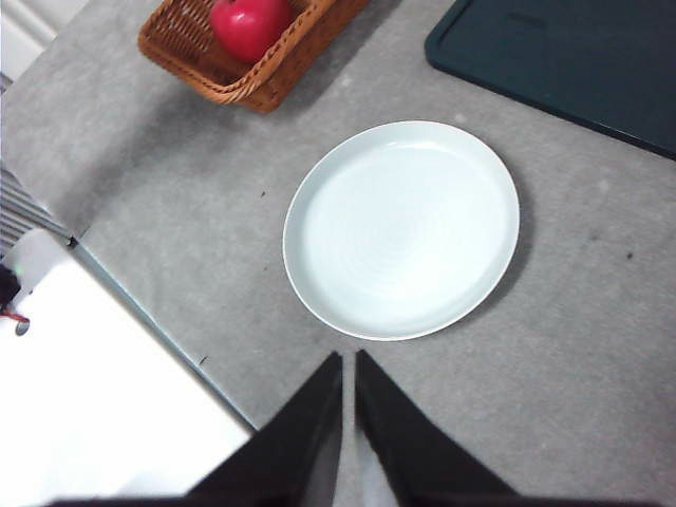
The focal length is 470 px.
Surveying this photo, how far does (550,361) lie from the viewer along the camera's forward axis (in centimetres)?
31.0

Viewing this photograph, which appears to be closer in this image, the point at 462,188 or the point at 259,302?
the point at 462,188

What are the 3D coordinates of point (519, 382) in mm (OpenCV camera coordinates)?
(113, 85, 312)

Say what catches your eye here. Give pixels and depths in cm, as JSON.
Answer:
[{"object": "pale grey plate", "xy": [401, 227], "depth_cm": 38.0}, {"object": "dark flat tray", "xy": [570, 63], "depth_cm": 38.3}, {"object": "brown wicker basket", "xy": [263, 78], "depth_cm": 42.0}, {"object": "red tomato", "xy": [247, 25], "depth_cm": 45.6}]

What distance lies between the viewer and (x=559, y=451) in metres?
0.29

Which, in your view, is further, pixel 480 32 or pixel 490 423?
pixel 480 32

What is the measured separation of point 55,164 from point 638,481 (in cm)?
64.2

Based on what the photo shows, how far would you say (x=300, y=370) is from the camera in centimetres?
36.7

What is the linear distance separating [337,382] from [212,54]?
0.53m

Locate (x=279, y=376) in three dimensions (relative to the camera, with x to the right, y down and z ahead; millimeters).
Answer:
(-52, 97, 371)

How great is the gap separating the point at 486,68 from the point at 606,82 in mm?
95

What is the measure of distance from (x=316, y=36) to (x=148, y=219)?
0.809 ft

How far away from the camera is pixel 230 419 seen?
372mm

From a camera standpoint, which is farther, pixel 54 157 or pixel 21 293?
pixel 54 157

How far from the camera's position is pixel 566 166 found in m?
0.36

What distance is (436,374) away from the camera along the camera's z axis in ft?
1.09

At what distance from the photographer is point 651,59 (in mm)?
361

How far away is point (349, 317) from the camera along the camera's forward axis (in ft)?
1.19
